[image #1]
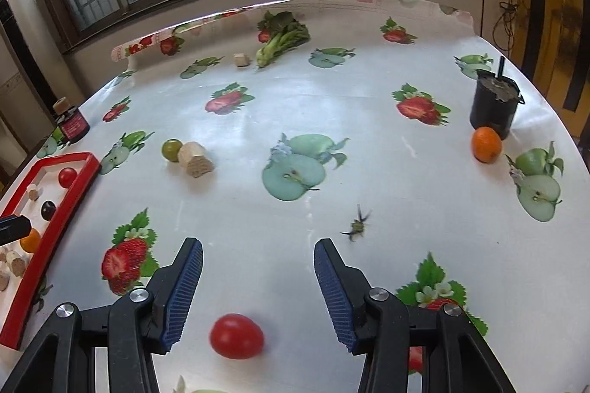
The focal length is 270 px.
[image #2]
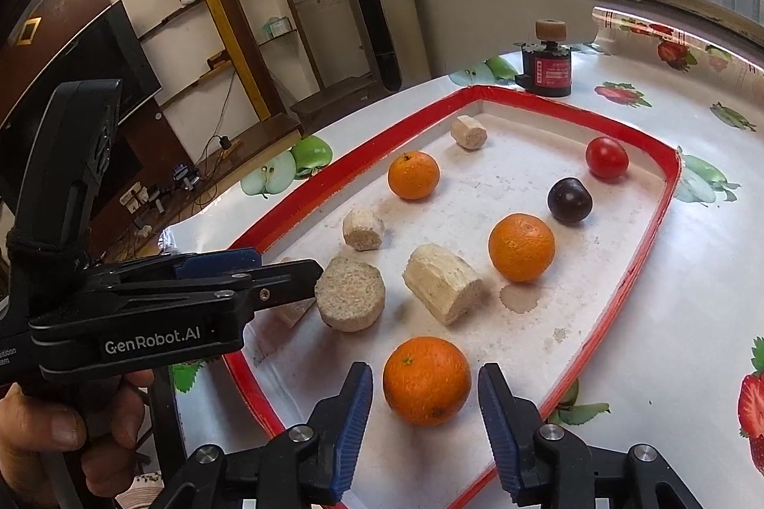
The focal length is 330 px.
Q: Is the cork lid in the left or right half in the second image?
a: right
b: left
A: a
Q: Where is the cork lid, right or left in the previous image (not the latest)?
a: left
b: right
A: a
